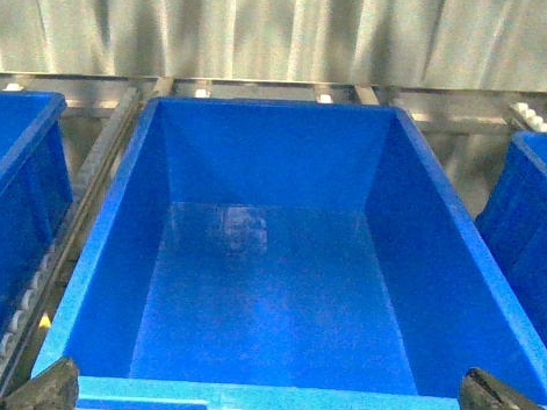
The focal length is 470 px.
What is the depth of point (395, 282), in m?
0.60
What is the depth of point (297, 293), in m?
0.61
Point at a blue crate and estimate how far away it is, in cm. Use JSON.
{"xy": [287, 293], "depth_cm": 61.5}
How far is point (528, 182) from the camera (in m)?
0.55
